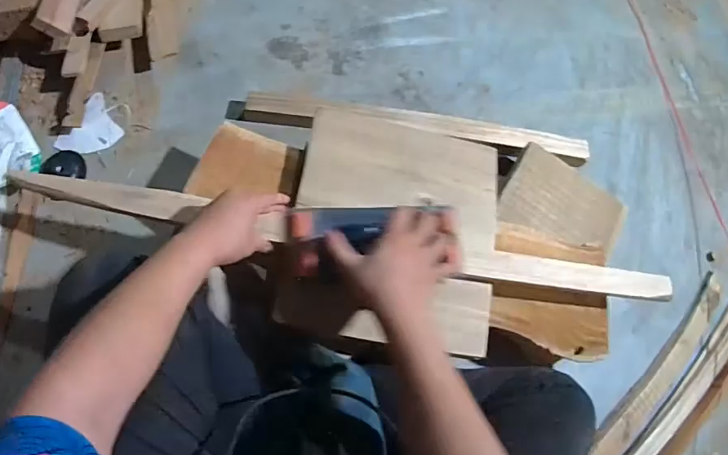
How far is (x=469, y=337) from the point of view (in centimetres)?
66.3

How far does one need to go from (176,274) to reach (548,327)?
0.54 m

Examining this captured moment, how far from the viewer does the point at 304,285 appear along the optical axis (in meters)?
0.61

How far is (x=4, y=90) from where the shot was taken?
2.304 ft

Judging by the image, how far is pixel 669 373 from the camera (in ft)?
2.76

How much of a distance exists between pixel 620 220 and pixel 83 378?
84.7 centimetres

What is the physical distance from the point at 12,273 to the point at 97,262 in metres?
0.33

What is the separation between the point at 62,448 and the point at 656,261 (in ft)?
3.50

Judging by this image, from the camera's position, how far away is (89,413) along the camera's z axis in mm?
312

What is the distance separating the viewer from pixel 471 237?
69.2cm

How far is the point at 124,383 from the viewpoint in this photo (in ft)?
1.20

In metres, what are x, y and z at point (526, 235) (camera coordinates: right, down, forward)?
(0.253, 0.016, 0.756)

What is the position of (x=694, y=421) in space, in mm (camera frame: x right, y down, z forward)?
(686, 409, 815)

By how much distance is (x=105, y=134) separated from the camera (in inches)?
30.29

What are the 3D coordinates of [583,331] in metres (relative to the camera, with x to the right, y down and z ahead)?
(0.349, 0.169, 0.734)

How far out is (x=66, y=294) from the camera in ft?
1.56

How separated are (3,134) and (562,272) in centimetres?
86.7
